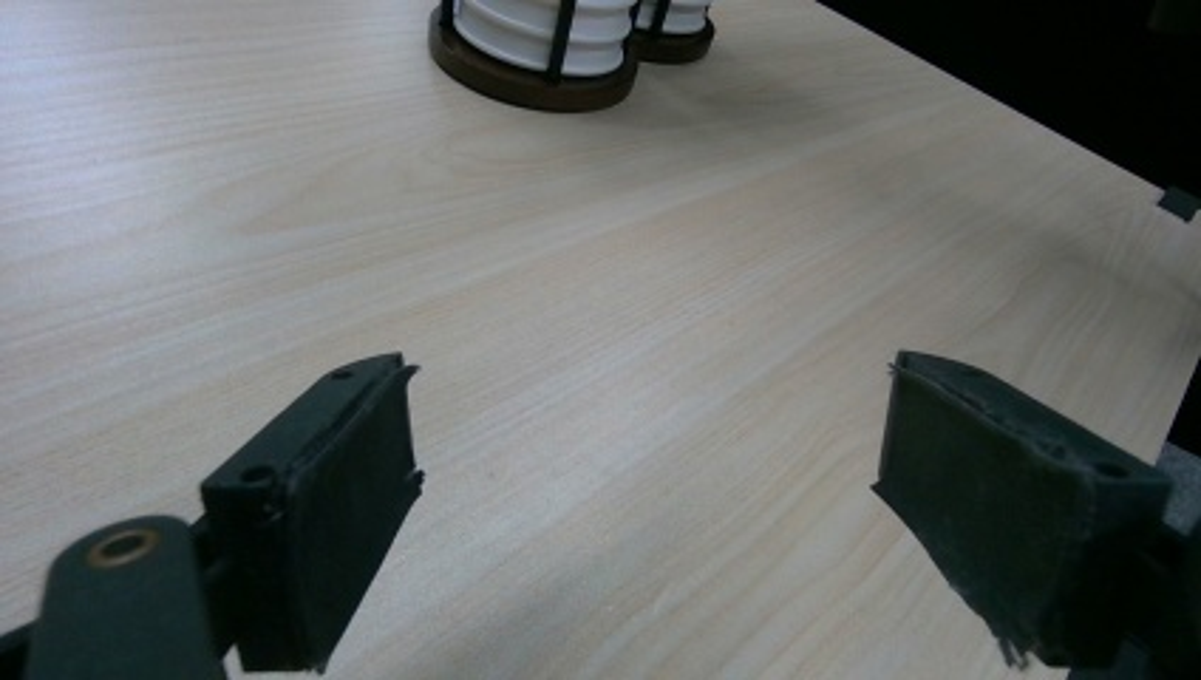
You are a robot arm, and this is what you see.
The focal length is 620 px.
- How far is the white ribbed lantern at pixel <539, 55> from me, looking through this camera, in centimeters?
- Maybe 27.6 centimetres.
